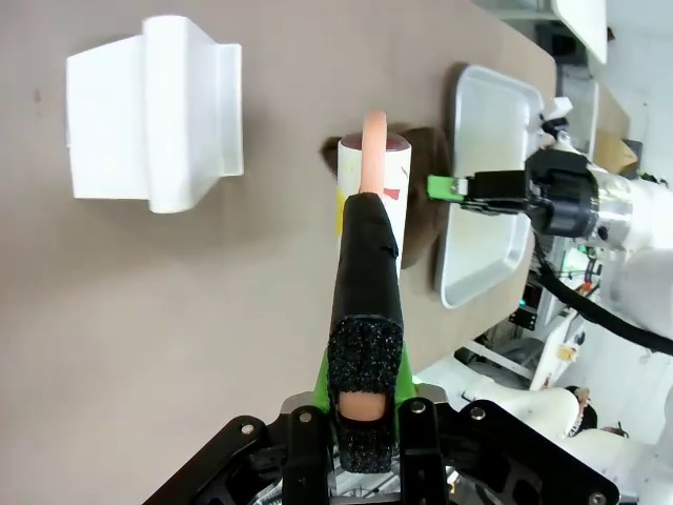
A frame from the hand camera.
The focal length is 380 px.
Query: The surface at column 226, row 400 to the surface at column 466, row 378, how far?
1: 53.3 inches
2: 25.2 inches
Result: 2
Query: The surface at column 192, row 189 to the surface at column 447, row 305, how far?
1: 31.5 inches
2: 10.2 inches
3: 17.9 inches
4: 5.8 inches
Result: 3
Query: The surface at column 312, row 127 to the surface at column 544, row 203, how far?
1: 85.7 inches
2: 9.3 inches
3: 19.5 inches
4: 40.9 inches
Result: 2
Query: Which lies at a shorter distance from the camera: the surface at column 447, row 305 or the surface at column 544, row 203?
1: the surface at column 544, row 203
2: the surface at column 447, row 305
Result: 1
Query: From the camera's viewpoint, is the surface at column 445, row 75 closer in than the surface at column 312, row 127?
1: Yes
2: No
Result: 2
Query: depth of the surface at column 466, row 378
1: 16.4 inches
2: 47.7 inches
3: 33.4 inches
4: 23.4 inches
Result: 3
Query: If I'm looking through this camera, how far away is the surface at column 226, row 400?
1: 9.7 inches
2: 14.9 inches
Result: 2
